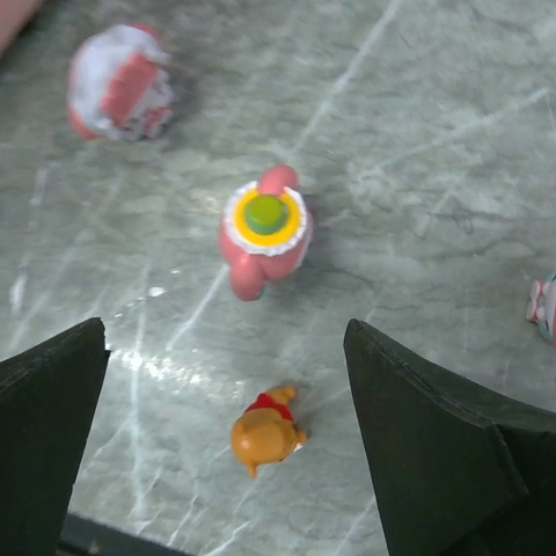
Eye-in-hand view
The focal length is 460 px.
**Question:** How far past the fingertips, in the pointing direction, is the pink toy at (266, 228)?
[A] 1.8 inches
[B] 3.5 inches
**Answer:** [A] 1.8 inches

**Question:** Does the end effector need a leftward or rightward shift to align with the pink toy at (266, 228)?
[A] left
[B] right
**Answer:** [B] right

